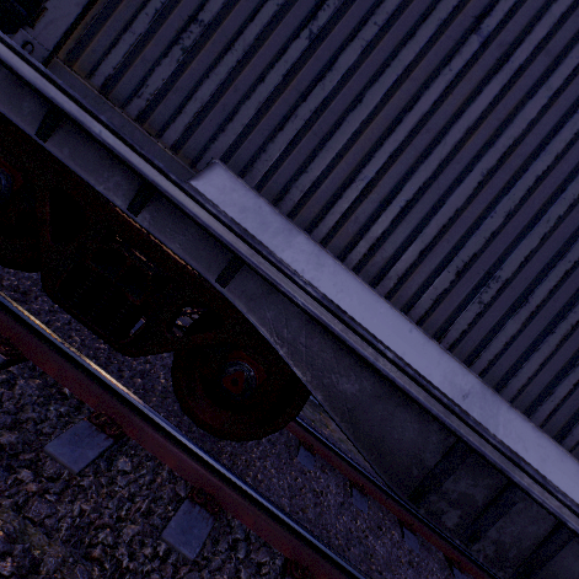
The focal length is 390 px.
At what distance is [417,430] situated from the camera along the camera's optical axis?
8.10 feet

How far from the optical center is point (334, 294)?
2.45m

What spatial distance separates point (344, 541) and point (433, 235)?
2.63 metres

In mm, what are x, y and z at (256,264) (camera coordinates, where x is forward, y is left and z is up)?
(2440, 187, 136)

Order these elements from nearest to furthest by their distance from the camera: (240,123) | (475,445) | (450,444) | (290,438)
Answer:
(475,445) < (450,444) < (240,123) < (290,438)

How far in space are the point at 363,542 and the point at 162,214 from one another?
324 centimetres

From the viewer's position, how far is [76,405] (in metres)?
2.54

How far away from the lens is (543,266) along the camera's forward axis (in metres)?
2.54

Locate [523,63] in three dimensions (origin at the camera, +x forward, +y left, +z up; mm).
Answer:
(2556, -1519, 1446)

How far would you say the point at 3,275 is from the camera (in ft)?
11.2

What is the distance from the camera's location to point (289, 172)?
268 cm

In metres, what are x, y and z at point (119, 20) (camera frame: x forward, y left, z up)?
(2.79, 1.05, 1.68)

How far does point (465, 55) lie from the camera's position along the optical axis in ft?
8.47

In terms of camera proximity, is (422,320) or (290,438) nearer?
(422,320)

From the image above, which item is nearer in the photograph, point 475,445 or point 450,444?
point 475,445

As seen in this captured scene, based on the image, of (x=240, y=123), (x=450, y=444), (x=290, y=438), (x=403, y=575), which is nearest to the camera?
(x=450, y=444)

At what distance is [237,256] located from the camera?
2442 millimetres

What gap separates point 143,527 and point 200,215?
70.0 inches

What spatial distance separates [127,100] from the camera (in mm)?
2762

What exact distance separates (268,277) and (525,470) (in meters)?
2.03

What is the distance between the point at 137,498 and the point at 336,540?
5.83ft

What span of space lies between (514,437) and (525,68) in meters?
2.40

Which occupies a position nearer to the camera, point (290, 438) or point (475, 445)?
point (475, 445)
